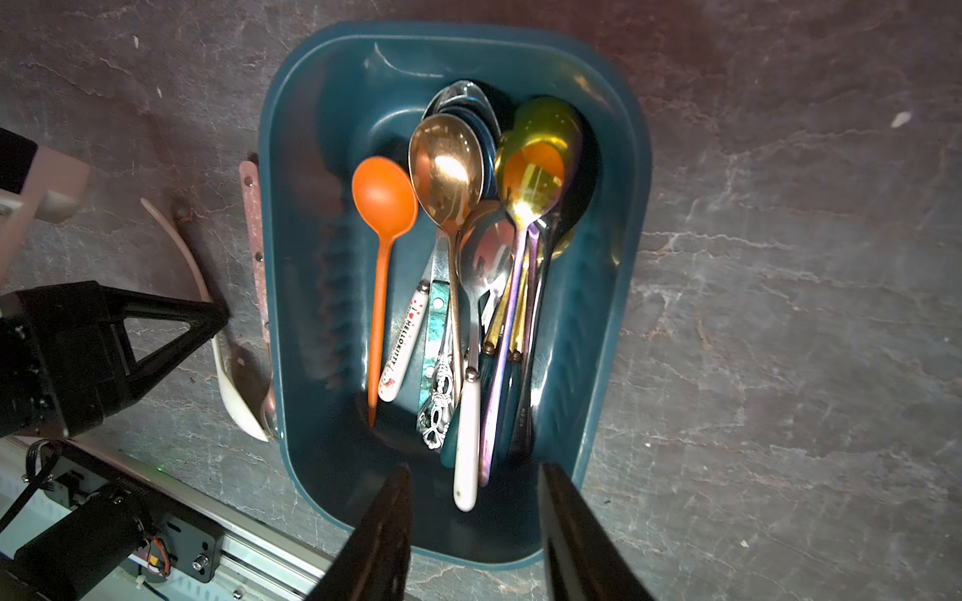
With a left-right mirroring error, which side of the gripper would the white printed handle at x=396, y=368 show up on in the camera image, left or right? right
A horizontal line sweeps down the photo from the top edge. Which of the orange spoon at x=382, y=191 or the white printed handle at x=396, y=368 does it touch first? the orange spoon
